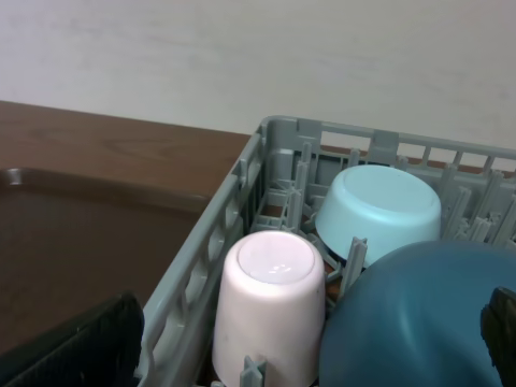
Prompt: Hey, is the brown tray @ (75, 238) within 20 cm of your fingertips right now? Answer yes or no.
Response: no

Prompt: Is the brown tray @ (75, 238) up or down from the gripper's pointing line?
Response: down

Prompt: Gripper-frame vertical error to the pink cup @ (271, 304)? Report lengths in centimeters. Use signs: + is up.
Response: -5.6

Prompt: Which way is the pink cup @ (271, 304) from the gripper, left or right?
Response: left

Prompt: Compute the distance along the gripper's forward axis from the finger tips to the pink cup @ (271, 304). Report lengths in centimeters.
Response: 6.7

